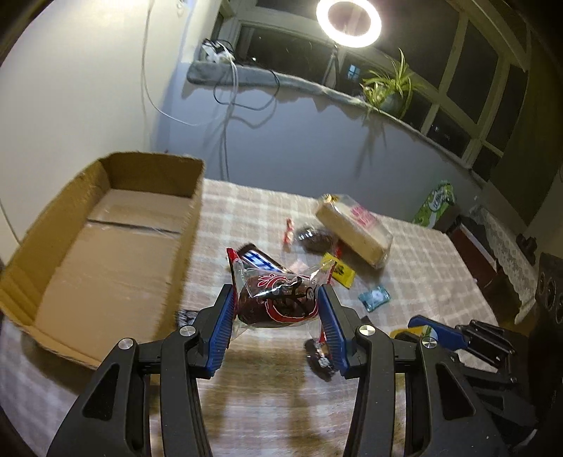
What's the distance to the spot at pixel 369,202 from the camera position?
0.882 m
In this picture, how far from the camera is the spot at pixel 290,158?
0.739 m
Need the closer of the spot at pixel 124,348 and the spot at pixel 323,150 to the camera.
the spot at pixel 124,348
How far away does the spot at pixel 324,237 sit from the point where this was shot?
0.276 m
